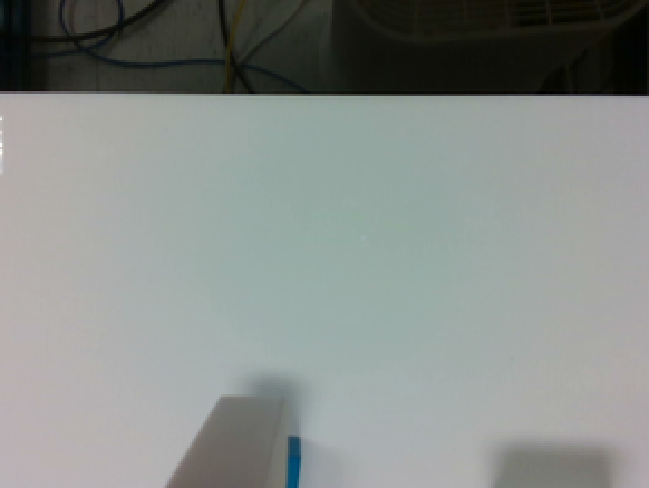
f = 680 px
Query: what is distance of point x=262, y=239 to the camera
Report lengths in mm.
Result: 326 mm
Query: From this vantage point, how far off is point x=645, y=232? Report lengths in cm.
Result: 32.8 cm
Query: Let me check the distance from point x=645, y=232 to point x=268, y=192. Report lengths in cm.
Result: 18.0 cm
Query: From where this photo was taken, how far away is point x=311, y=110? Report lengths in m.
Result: 0.326 m
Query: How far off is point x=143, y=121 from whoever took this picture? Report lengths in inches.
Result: 12.8 in
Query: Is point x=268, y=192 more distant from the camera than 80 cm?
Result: no
